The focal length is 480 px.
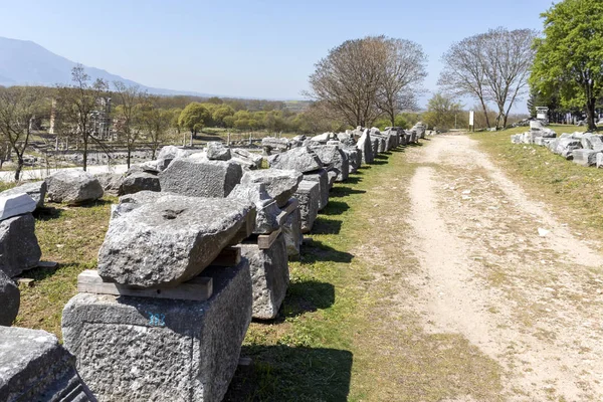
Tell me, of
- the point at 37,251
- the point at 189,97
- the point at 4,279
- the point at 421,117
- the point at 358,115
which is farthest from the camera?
the point at 189,97

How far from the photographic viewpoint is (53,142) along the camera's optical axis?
31.4 metres

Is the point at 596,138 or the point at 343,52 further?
the point at 343,52

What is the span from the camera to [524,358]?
4.54 meters

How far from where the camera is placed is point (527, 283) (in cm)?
636

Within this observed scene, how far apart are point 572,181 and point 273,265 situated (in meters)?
10.6

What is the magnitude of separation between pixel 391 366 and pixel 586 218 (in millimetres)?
7343

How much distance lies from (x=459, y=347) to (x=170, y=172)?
5402 millimetres

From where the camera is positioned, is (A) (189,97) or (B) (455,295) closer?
(B) (455,295)

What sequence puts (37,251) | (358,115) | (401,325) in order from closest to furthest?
(401,325), (37,251), (358,115)

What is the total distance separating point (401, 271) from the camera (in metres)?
6.84

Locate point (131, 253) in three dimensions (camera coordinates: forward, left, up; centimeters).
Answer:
(284, 101, -31)

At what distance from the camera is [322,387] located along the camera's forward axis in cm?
394

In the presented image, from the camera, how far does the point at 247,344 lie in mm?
4531

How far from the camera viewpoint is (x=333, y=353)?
450 cm

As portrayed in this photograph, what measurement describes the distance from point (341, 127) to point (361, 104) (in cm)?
656

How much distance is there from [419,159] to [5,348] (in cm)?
1931

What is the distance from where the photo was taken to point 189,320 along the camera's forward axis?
2.94 meters

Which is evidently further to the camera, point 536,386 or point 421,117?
point 421,117

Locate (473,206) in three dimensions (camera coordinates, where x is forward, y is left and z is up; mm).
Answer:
(10953, -3959, -127)

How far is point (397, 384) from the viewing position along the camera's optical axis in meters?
4.06

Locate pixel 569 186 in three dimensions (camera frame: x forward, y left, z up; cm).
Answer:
(1214, -682, 37)

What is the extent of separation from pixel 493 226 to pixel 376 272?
3680mm
